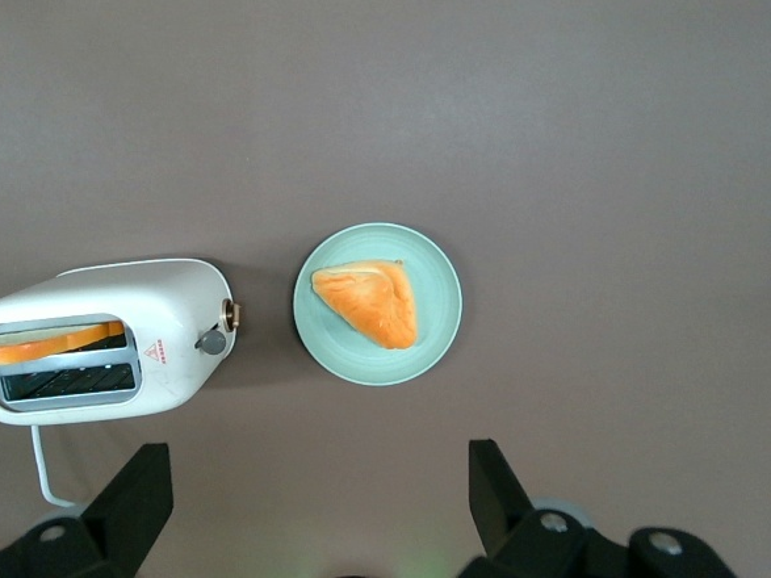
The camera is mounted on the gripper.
I want to know how far the toaster button located at (210, 339) is from the camera. Report lengths in cm. Answer: 48.4 cm.
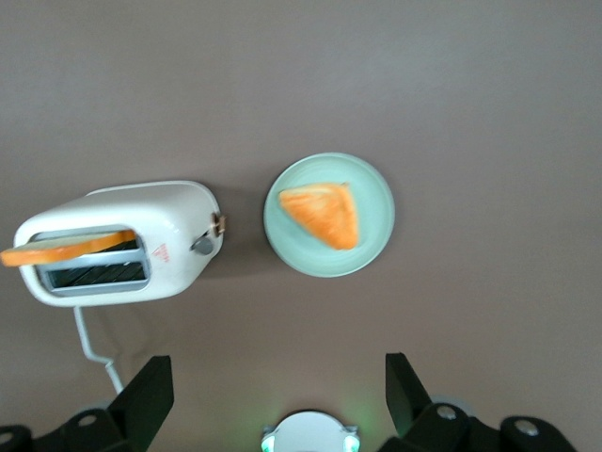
I want to know how far the toaster button located at (202, 245) is from the camera. Report lengths in cm. Answer: 45.5 cm.
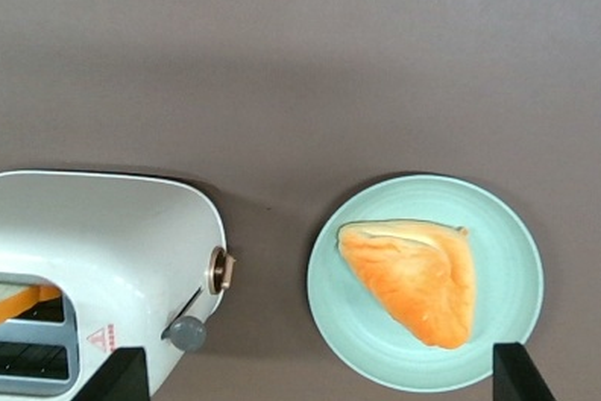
I want to know how far the orange pastry is from the camera. Report lengths in cm. Answer: 47.1 cm.
